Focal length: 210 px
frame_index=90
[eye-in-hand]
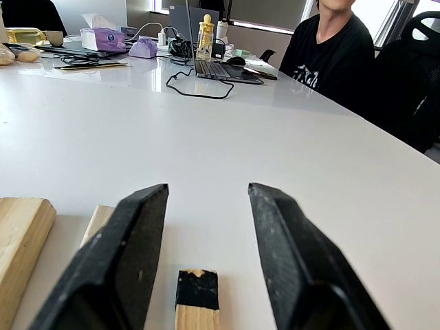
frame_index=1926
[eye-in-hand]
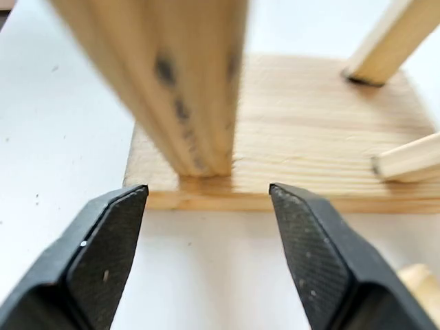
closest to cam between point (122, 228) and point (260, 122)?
point (122, 228)
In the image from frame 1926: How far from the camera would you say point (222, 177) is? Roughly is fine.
5 inches
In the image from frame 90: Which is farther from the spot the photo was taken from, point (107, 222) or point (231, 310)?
point (231, 310)
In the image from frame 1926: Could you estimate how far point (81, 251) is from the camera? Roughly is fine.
2 inches
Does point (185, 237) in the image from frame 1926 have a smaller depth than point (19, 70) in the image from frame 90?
yes
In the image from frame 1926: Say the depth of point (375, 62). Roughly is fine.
6 inches
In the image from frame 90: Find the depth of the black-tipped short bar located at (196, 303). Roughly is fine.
4 inches
